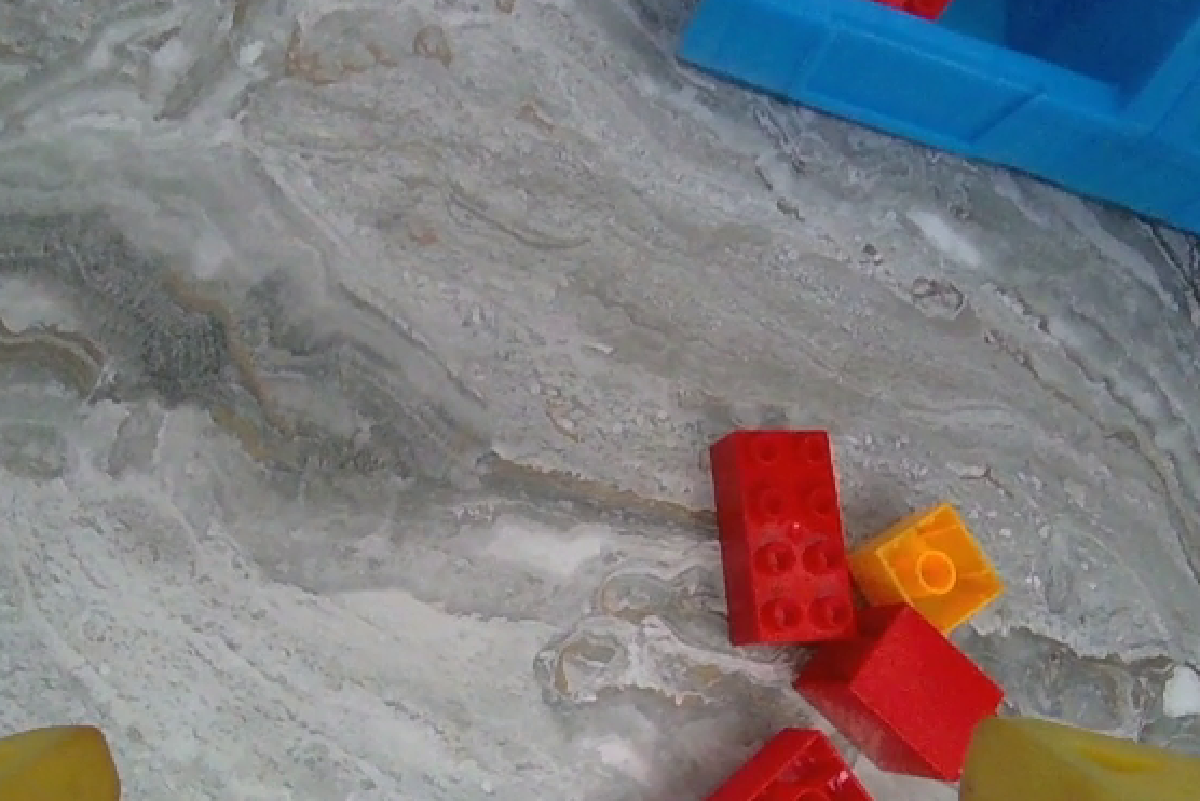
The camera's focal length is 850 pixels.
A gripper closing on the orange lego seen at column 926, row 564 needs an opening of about 37mm.
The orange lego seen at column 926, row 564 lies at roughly 262mm from the camera.
